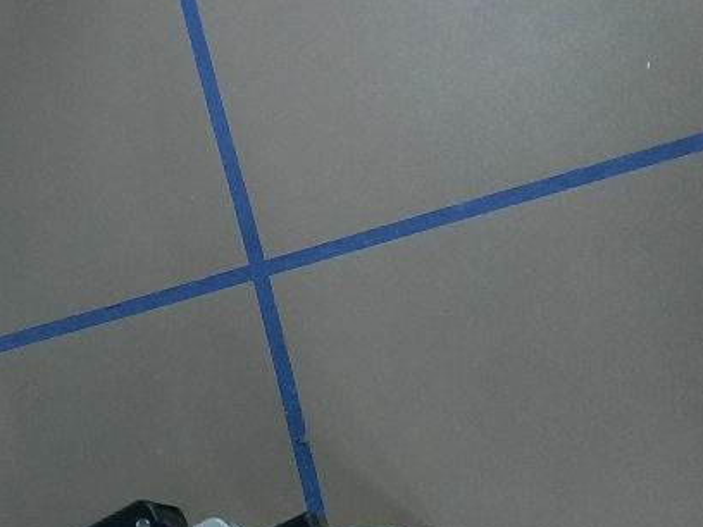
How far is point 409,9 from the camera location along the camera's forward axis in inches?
19.90

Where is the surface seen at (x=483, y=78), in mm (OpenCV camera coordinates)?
(78, -111, 490)

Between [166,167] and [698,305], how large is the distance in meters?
0.32

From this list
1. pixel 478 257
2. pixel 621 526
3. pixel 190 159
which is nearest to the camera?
pixel 621 526

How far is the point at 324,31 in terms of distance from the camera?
50.8cm

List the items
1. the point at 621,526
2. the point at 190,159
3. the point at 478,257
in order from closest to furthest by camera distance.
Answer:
1. the point at 621,526
2. the point at 478,257
3. the point at 190,159

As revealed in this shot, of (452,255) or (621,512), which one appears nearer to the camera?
(621,512)

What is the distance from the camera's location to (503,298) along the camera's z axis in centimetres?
45.9

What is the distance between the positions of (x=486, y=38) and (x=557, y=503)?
27.3 centimetres

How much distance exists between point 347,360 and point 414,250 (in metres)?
0.08

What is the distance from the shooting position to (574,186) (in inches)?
18.50

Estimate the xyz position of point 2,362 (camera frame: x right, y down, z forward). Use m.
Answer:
(-0.219, 0.062, 0.481)

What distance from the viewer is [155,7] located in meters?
0.53

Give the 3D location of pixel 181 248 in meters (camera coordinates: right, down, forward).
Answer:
(-0.105, -0.009, 0.485)

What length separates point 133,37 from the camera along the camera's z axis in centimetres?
52.2

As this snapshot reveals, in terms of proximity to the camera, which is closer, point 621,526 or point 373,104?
point 621,526

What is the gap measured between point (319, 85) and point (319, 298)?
0.446ft

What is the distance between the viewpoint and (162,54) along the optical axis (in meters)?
0.52

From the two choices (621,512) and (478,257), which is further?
(478,257)

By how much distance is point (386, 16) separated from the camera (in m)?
0.51

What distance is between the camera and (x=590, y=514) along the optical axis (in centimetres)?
42.9

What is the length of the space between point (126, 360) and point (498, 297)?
0.22m

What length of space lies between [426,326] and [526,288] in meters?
0.06
